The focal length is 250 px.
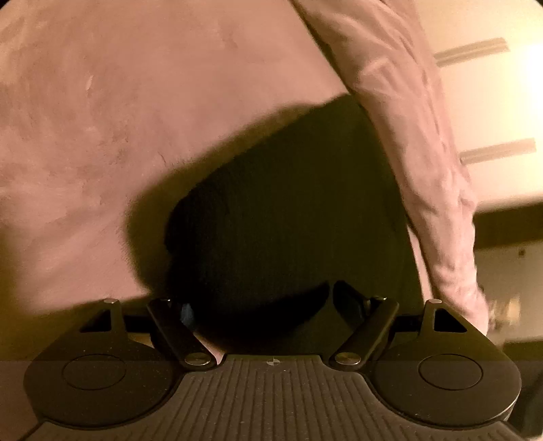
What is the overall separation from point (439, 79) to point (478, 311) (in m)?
0.941

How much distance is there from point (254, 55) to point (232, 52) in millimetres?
28

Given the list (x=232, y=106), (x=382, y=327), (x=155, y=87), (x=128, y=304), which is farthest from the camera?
(x=232, y=106)

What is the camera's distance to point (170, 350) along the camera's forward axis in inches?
2.47

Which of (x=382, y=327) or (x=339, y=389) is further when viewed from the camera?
(x=382, y=327)

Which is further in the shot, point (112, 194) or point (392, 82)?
point (392, 82)

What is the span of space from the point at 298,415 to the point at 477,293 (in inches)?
35.16

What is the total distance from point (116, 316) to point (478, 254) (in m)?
3.632

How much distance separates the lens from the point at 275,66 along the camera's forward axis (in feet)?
0.724

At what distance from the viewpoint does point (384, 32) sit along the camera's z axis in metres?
0.305

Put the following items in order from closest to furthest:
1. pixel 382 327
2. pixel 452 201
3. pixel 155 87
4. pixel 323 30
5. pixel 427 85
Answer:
pixel 382 327 < pixel 155 87 < pixel 323 30 < pixel 452 201 < pixel 427 85

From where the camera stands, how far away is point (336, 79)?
1.069 feet

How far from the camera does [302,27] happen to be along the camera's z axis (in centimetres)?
28.8

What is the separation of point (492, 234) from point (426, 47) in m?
3.027

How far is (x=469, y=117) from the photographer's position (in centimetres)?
141.2

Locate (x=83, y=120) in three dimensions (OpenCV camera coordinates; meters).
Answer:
(-0.097, -0.051, 0.091)

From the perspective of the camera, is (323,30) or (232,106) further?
(323,30)

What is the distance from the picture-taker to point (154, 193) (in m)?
0.121

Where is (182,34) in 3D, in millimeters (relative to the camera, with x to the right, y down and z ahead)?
(-72, -141, 141)

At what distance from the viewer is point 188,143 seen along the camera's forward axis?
0.459 feet

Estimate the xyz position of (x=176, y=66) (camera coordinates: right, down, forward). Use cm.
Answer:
(-6.8, -10.5, 13.7)

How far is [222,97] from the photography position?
165 millimetres

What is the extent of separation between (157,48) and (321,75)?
232 millimetres
